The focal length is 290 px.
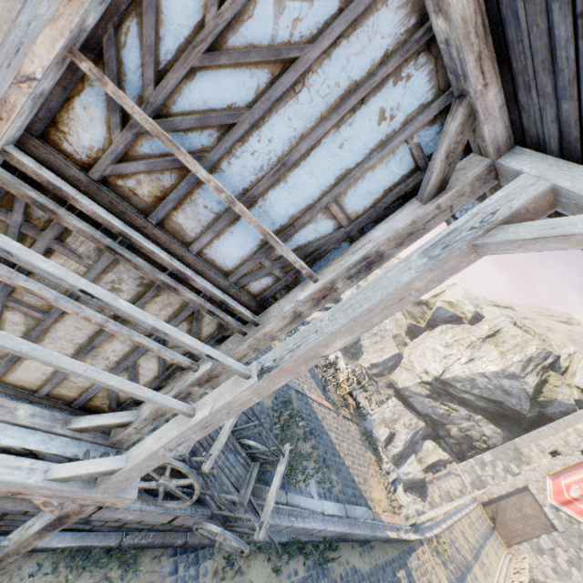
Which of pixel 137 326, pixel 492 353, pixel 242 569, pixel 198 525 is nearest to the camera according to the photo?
pixel 137 326

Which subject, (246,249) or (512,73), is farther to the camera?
(246,249)

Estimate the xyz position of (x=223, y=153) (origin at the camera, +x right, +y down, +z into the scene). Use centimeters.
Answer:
(-56, -114, 240)

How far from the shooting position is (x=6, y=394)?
11.9 ft

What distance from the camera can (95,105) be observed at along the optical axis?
209 cm

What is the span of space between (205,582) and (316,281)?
25.8ft

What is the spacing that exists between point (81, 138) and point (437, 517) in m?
20.4

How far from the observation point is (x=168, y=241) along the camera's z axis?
2775 mm

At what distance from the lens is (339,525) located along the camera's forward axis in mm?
8688

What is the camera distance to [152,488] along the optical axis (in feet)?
17.0

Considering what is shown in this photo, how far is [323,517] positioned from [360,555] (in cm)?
316

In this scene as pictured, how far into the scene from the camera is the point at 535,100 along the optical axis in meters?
2.01

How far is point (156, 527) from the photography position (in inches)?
245

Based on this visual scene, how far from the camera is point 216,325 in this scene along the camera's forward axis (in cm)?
362

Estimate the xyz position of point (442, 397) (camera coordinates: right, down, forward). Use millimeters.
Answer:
(15483, 10899, 29938)

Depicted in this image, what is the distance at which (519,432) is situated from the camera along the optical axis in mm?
26969

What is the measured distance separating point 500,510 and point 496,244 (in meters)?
32.8

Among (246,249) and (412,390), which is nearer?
(246,249)

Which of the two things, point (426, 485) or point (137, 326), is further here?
point (426, 485)

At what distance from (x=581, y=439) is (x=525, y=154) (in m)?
32.2

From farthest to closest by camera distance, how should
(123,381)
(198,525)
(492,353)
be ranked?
(492,353)
(198,525)
(123,381)

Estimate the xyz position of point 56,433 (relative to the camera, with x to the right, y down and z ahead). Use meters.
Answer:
(-3.01, 1.82, 3.75)

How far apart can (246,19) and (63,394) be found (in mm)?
4641
